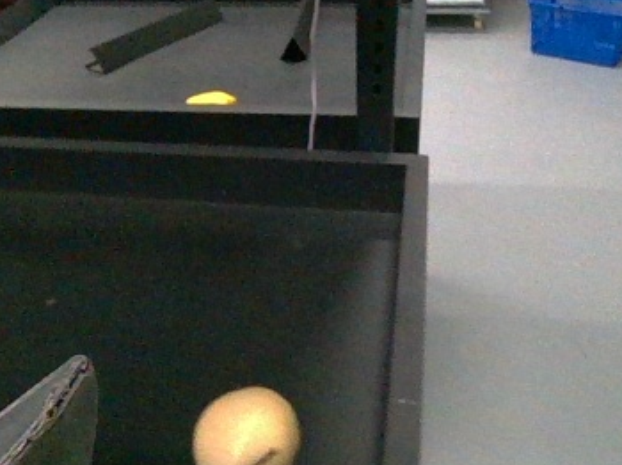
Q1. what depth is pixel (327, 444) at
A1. Approx. 58.9 cm.

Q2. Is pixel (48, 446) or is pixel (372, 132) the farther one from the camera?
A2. Pixel (372, 132).

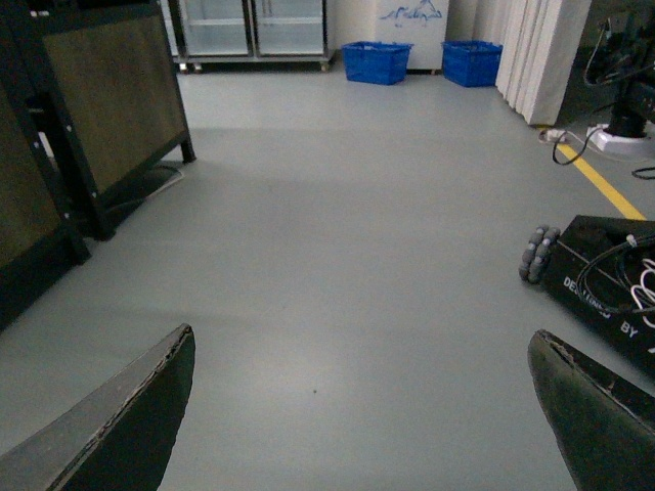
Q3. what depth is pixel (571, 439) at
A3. Approx. 8.4 cm.

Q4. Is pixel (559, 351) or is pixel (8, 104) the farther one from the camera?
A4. Pixel (8, 104).

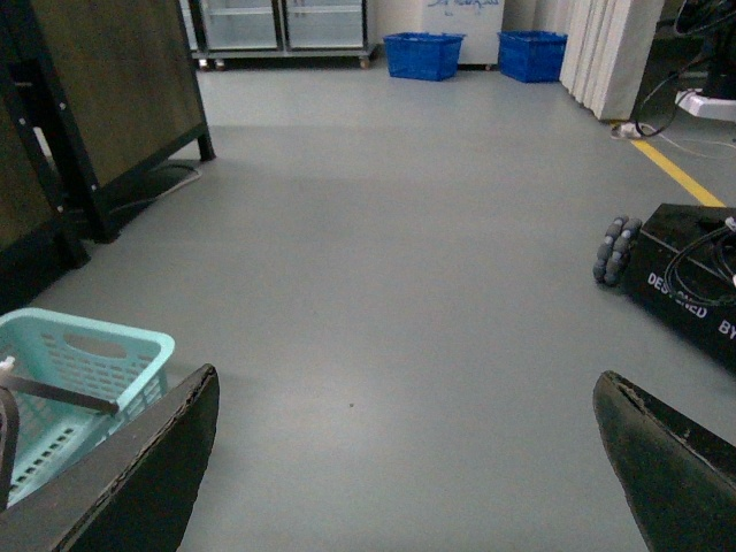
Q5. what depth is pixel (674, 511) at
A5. Approx. 7.7 cm.

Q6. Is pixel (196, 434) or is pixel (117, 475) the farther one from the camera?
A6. Pixel (196, 434).

